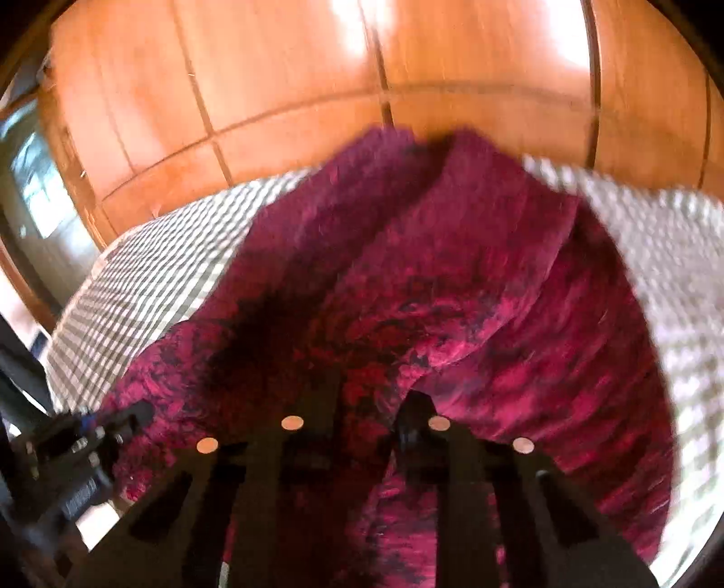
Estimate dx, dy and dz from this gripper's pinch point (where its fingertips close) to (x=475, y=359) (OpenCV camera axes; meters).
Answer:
(0.067, -0.004, 0.025)

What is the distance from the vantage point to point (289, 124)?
1.322ft

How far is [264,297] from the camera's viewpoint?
177 mm

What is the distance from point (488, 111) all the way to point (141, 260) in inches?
24.02

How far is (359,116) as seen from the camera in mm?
382

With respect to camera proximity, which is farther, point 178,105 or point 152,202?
point 152,202

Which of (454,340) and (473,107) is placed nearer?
(454,340)

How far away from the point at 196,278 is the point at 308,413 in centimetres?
25.6

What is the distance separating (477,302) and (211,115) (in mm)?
562

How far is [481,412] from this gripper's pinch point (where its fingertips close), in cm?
7.0

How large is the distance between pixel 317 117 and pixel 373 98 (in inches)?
3.97

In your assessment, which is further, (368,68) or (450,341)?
(368,68)

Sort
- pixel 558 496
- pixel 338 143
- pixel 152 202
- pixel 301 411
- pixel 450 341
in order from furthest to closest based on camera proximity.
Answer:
pixel 152 202, pixel 338 143, pixel 450 341, pixel 301 411, pixel 558 496

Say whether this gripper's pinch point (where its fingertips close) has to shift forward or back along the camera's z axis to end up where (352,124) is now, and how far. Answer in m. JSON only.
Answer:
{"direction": "forward", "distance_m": 0.265}

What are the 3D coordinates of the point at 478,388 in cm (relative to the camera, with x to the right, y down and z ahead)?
(6.7, 4.8, 14.5)

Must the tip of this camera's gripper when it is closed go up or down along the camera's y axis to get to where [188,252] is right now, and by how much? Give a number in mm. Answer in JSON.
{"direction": "up", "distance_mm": 108}

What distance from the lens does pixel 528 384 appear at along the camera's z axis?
0.459ft

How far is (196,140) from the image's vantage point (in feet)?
1.40

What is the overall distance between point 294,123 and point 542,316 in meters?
0.47

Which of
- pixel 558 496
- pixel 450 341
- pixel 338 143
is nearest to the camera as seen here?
pixel 558 496

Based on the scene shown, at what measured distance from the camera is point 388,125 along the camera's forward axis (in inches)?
15.07

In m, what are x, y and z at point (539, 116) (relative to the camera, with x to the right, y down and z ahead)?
(0.288, -0.303, 0.303)

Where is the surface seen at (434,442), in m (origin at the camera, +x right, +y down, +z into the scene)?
(0.021, 0.039, 0.071)

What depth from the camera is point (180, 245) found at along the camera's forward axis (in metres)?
0.35

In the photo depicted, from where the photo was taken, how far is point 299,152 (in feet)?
1.45

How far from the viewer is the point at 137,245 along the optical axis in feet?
1.35
